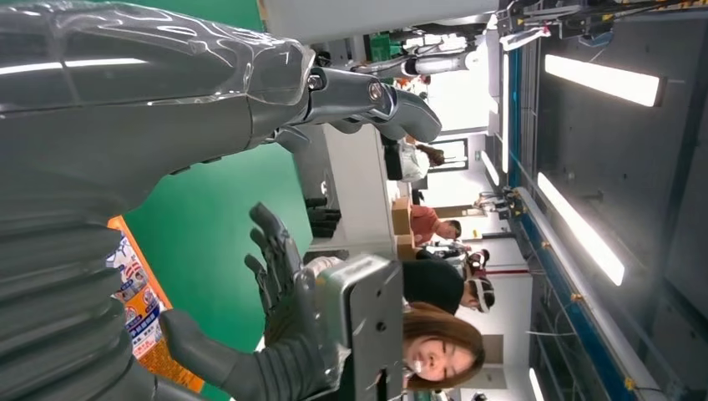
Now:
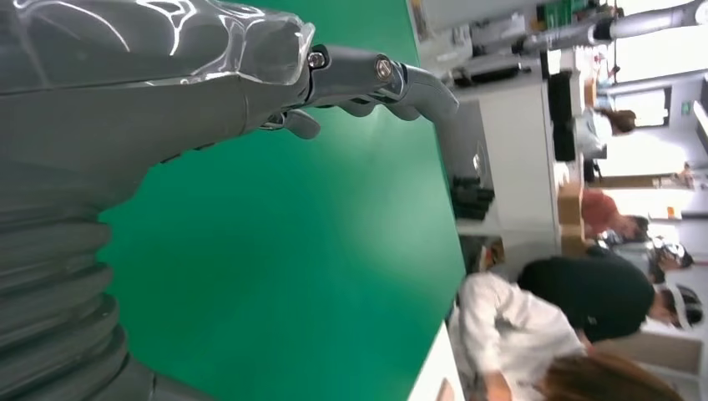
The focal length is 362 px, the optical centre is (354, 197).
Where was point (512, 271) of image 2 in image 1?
hidden
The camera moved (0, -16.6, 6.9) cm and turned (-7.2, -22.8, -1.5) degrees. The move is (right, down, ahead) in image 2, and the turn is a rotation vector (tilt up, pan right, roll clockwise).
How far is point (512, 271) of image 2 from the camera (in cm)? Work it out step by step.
Same point in image 1: hidden, so can't triangulate
Estimated depth ≈ 219.7 cm
